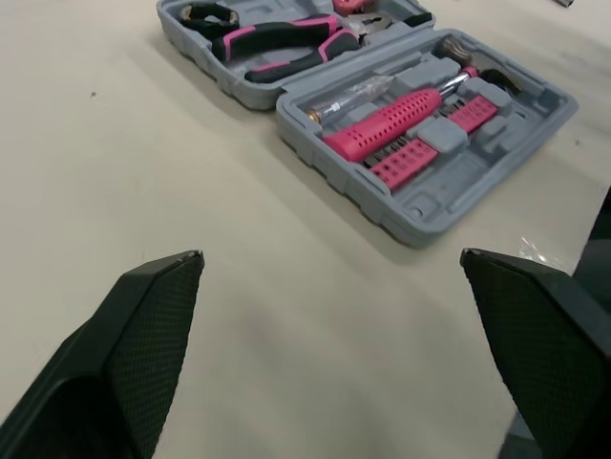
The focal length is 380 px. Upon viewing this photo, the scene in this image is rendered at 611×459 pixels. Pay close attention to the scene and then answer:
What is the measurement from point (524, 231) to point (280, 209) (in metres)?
0.13

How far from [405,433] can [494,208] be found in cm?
13.2

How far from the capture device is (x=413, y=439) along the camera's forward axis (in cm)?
13.4

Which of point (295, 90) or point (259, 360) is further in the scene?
point (295, 90)

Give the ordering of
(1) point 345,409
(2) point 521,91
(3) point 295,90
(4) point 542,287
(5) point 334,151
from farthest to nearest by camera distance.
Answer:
(2) point 521,91 > (3) point 295,90 > (5) point 334,151 > (1) point 345,409 > (4) point 542,287

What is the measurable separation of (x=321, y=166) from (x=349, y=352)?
0.09 metres

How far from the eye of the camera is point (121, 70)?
0.23 metres

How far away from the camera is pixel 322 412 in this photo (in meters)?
0.14

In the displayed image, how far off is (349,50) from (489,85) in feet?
0.33

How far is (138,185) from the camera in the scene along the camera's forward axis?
0.18 meters

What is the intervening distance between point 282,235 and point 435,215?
0.08m

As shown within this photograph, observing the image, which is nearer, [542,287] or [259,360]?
[542,287]

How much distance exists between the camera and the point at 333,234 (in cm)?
18.0

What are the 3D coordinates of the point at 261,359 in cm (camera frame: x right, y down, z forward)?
(-1.8, 4.9, 14.2)

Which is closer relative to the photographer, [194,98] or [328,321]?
[328,321]

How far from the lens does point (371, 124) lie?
0.689 ft

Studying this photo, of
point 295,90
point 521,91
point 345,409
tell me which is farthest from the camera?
point 521,91

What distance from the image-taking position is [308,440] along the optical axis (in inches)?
5.08

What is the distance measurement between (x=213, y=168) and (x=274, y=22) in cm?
12.9

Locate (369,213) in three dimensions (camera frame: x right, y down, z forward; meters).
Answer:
(0.030, -0.008, 0.183)

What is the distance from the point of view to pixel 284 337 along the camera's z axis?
14.8cm

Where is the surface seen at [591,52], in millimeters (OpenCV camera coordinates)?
(269, -168, 352)

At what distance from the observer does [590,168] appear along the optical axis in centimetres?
24.4
